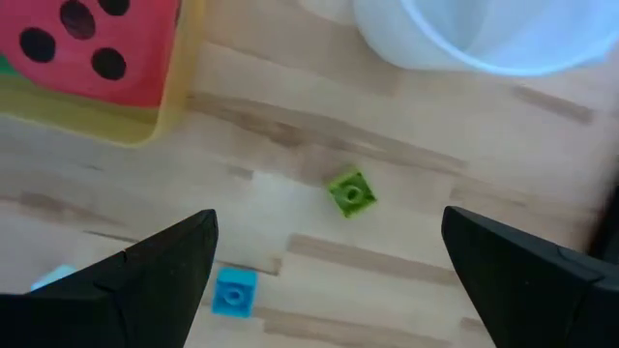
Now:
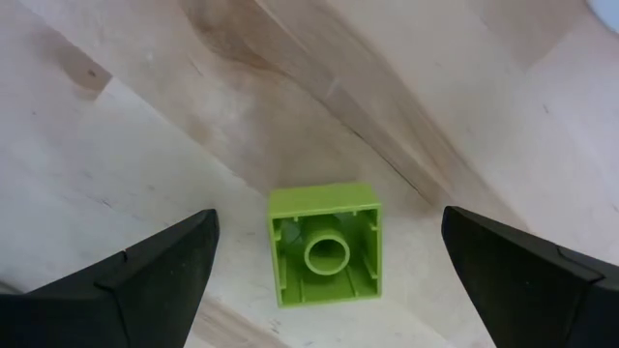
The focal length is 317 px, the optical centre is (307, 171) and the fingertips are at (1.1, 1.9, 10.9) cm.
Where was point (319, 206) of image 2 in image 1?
[347, 173]
